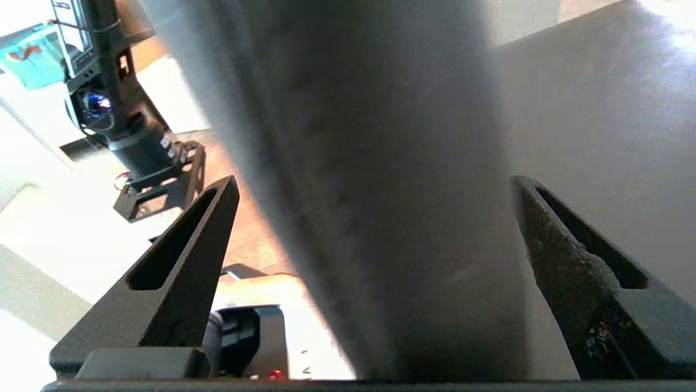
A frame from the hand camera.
camera-nearest of the surface at (607,301) and the surface at (112,99): the surface at (607,301)
range to the surface at (123,96): 538 mm
the surface at (199,171) range from camera: 635 mm
the surface at (567,274) depth value: 84 mm
